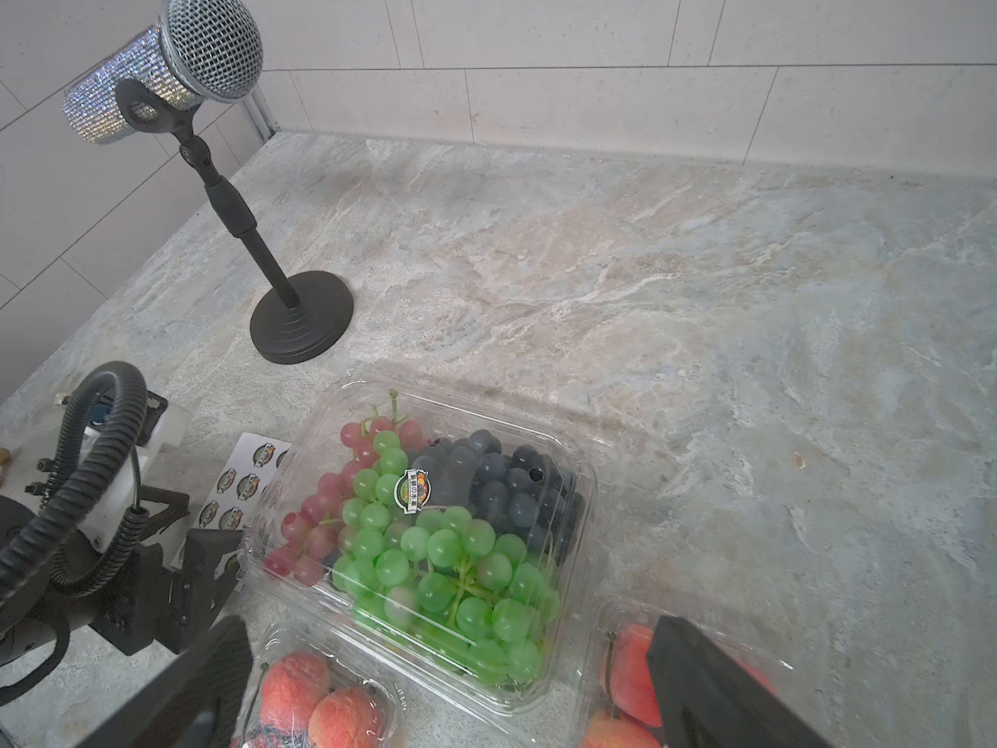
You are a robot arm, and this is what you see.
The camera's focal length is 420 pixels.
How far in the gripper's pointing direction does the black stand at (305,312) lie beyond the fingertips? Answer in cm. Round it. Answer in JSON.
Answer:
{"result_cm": 37}
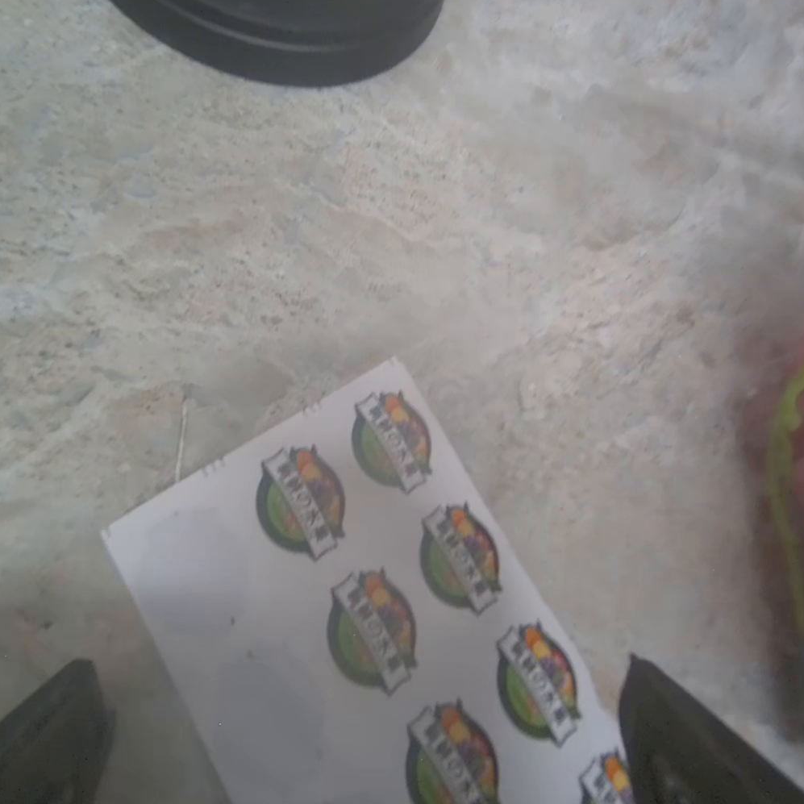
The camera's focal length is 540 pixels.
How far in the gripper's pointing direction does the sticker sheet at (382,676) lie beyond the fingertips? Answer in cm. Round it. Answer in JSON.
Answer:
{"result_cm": 1}
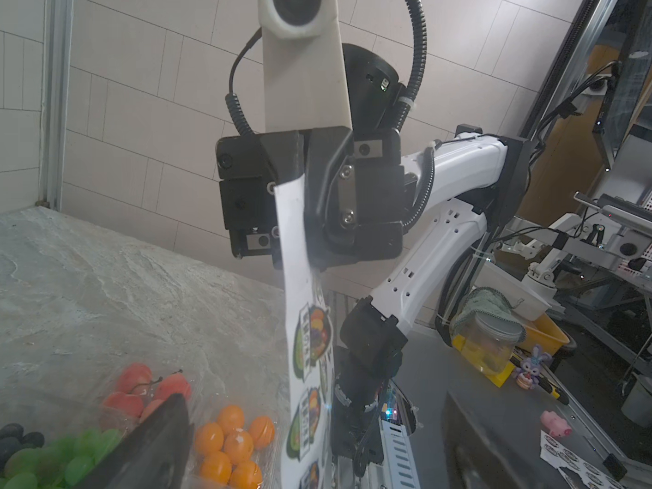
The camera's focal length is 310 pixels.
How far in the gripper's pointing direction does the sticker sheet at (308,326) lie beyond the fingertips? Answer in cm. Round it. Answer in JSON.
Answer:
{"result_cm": 3}
